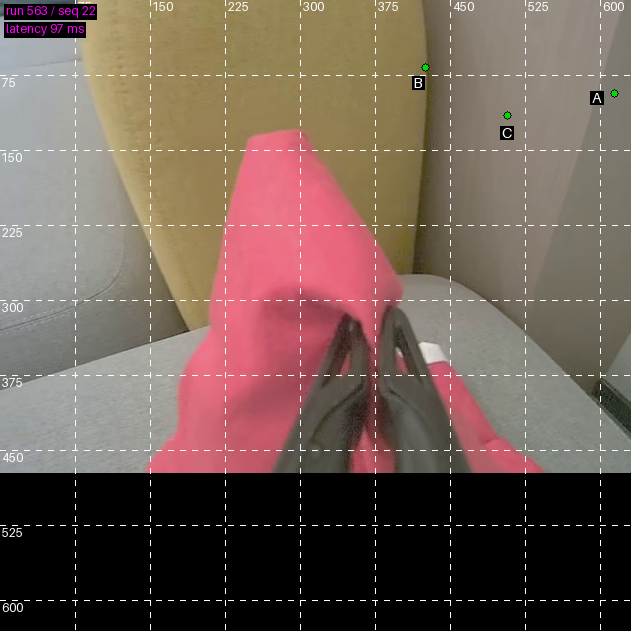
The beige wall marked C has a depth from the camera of 35.7 cm.
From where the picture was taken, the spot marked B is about 40.9 cm away.
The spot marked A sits 27.6 cm from the camera.
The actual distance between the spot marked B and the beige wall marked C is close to 9.5 cm.
